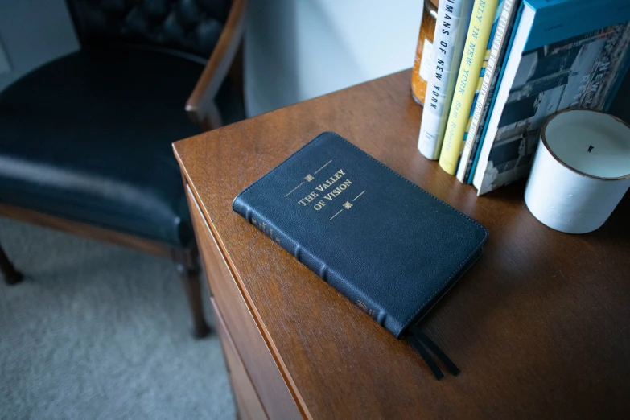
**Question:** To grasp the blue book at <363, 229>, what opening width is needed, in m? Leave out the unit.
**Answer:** 0.101

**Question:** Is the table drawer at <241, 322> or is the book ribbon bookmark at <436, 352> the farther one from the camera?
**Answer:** table drawer

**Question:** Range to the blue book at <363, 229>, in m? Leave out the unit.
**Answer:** 0.542

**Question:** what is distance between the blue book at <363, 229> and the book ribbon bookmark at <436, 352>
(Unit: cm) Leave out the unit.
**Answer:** 11.1

